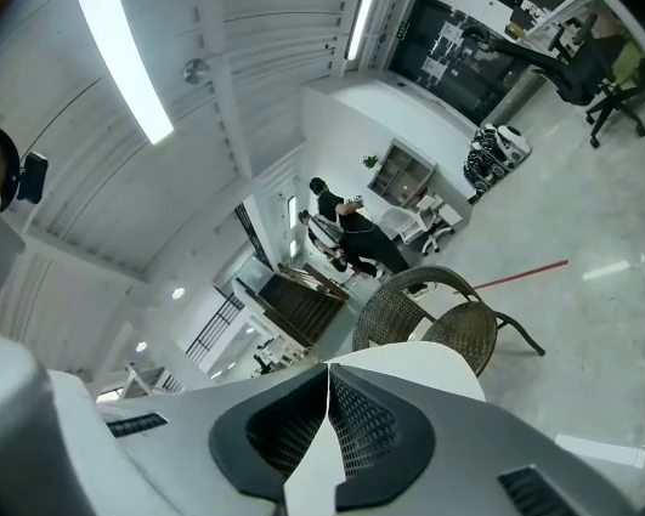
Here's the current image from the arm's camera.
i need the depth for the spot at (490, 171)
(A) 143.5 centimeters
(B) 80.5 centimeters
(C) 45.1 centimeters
A
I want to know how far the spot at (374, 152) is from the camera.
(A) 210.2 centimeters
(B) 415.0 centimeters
A
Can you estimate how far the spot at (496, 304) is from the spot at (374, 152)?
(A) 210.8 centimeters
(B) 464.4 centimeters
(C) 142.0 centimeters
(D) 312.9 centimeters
A
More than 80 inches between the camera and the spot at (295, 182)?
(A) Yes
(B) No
A
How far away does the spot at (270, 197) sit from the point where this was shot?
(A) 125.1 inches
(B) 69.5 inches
A
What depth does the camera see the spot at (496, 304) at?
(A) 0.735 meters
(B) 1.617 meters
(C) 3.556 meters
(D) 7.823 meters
A
